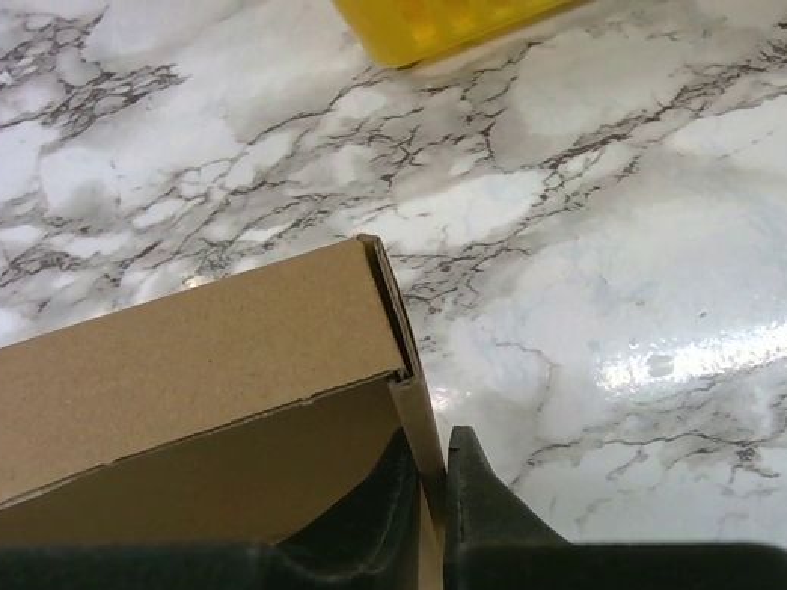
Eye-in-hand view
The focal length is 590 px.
The distance separating the box near (169, 418) from the fingertips is 70 millimetres.
Depth-wise, along the approach, the yellow basket near (401, 30) lies in front of the fingers by 140 millimetres.
The side offset from the fingertips to the yellow basket near (401, 30) works out to 15 millimetres to the left.
